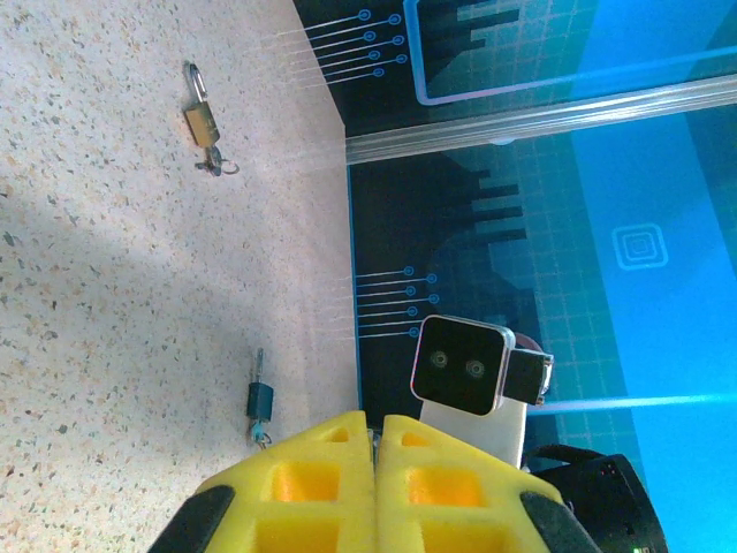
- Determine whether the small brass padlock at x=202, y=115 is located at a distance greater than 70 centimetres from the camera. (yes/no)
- no
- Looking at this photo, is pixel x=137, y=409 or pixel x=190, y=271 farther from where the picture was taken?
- Pixel x=190, y=271 is the farther one.
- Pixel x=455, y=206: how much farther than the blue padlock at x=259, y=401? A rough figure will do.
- Close to 49 centimetres.
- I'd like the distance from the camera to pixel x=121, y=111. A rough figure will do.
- The depth is 23 centimetres.
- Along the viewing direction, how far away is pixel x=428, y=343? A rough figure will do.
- It's 22 centimetres away.
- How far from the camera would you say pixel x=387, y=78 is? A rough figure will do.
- 73 centimetres, roughly.
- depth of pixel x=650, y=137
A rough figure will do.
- 78 centimetres.
